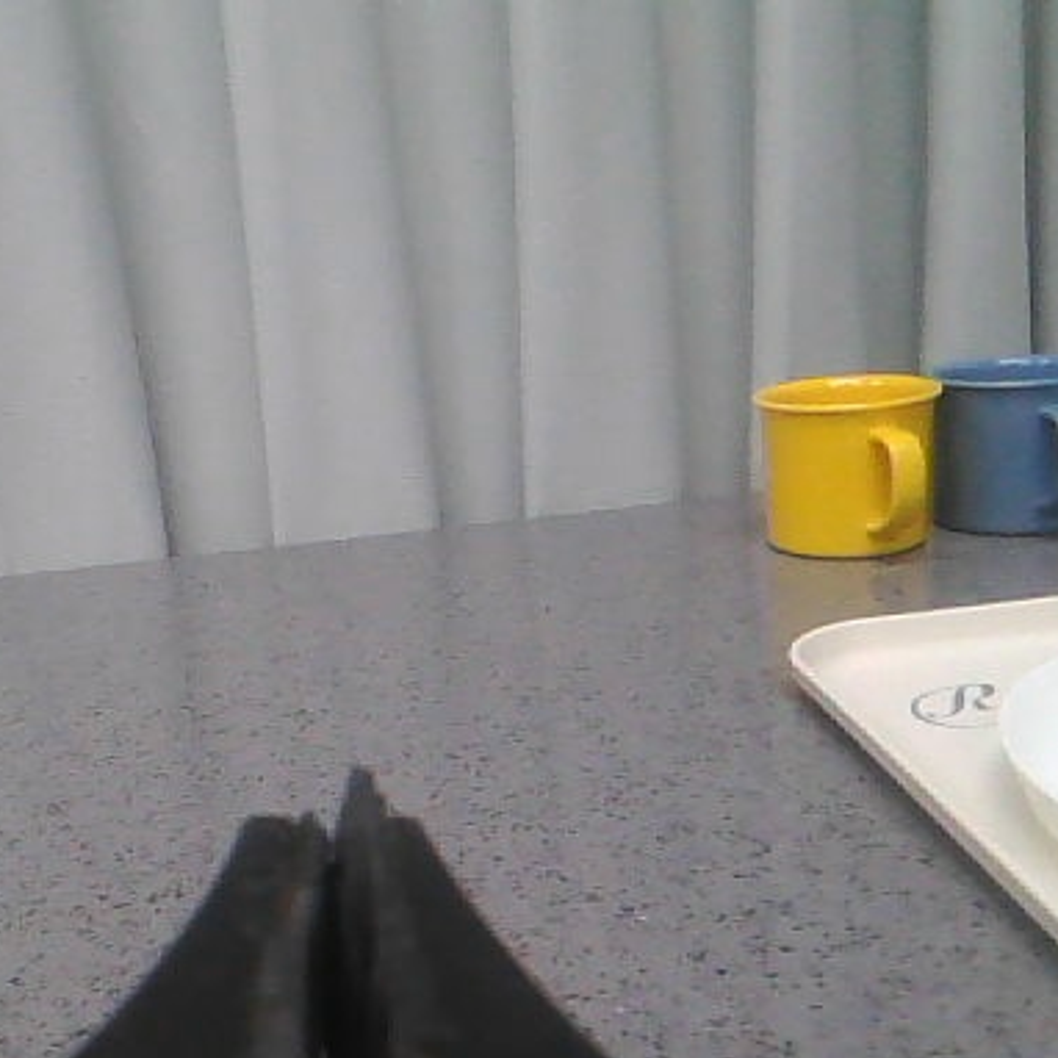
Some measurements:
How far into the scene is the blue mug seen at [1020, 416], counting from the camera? About 22.9 inches.
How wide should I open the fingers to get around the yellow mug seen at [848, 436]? The yellow mug seen at [848, 436]: about 2.7 inches.
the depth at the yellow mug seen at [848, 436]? 22.5 inches, roughly.
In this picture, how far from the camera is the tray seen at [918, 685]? Its depth is about 17.3 inches.
